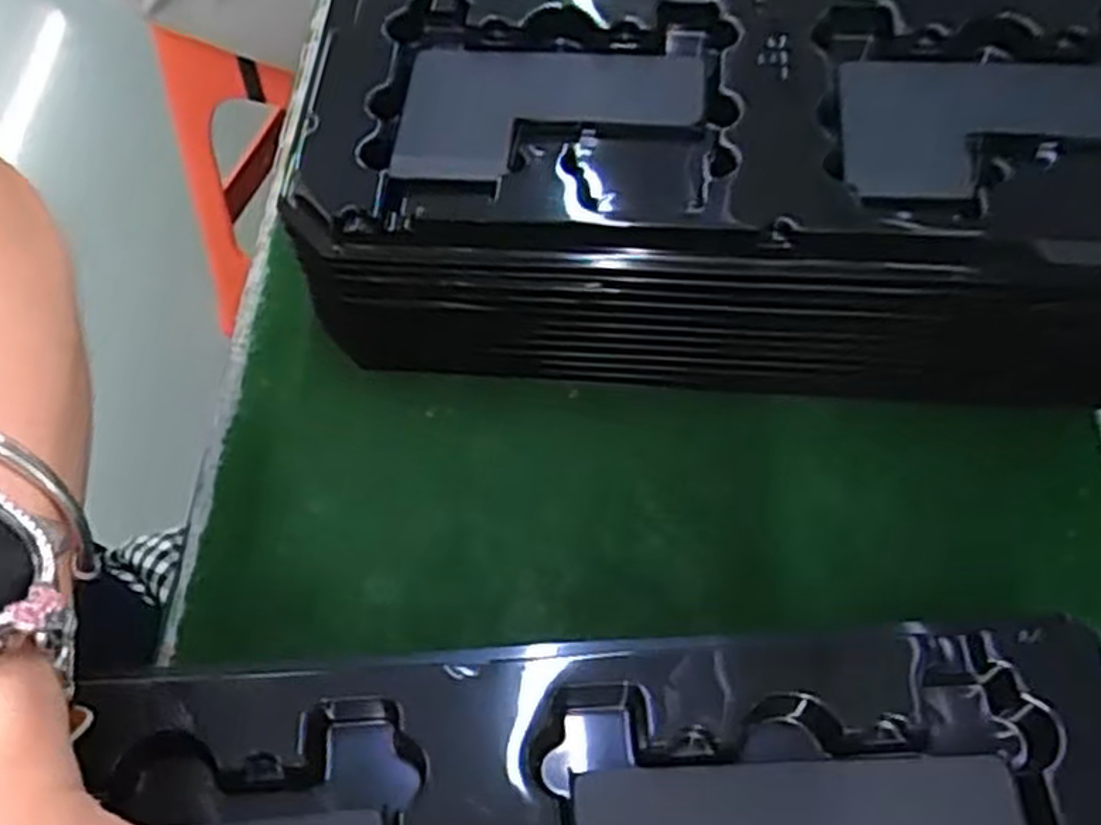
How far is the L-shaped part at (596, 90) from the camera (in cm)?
30.5
